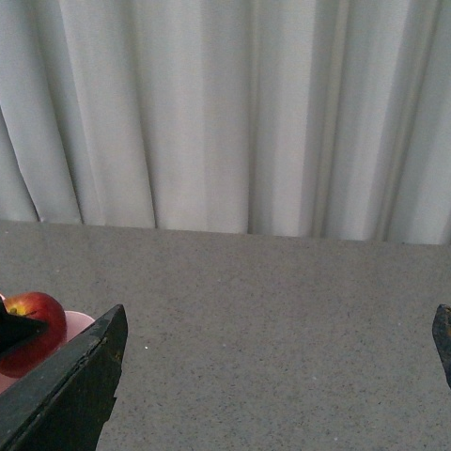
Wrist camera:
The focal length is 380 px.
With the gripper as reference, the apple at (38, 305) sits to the left.
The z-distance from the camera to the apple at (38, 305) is 37.9 cm.
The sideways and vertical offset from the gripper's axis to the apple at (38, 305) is 21.7 cm left and 18.7 cm down.
